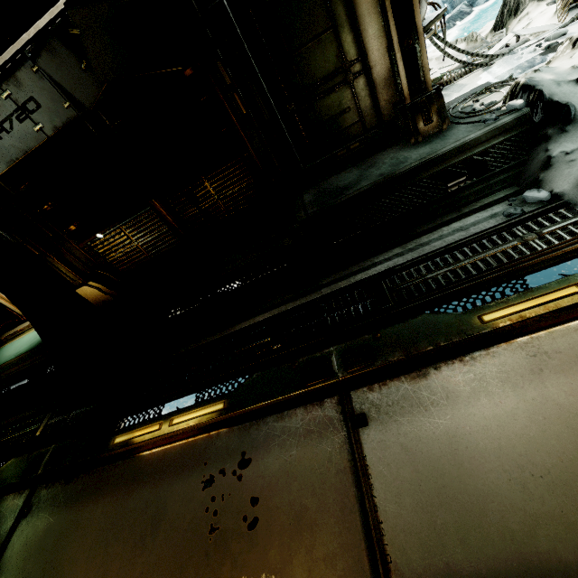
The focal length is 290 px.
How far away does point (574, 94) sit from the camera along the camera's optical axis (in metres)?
2.62

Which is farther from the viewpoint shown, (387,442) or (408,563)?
(387,442)

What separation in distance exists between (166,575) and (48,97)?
15.6 feet

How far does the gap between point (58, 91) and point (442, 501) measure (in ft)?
16.8

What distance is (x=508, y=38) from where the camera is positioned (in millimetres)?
4160

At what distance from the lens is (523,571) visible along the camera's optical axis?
1278 millimetres

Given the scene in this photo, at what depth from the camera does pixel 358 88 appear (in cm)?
343

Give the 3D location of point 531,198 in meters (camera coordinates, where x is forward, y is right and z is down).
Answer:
(2.60, 2.18, -0.82)

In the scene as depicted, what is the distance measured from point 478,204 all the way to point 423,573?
299 centimetres

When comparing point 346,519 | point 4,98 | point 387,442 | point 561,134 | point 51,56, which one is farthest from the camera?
point 4,98

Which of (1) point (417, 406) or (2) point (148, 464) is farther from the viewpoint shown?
(2) point (148, 464)

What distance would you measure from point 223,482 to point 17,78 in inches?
182

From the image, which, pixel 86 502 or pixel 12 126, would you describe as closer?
pixel 86 502

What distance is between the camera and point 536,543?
1.31 meters

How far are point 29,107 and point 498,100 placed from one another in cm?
532

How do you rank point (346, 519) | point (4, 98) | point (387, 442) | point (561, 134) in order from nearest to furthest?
point (346, 519) < point (387, 442) < point (561, 134) < point (4, 98)

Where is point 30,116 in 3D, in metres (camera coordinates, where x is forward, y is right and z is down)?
(3.40, -3.05, -2.04)

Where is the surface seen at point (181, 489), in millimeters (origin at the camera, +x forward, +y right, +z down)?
(2318, -859, 1612)

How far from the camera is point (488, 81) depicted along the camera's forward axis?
366 centimetres

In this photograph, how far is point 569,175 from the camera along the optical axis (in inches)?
97.0

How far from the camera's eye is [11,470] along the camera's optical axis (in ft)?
11.5

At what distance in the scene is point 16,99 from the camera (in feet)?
10.8

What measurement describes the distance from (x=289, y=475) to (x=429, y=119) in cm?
384
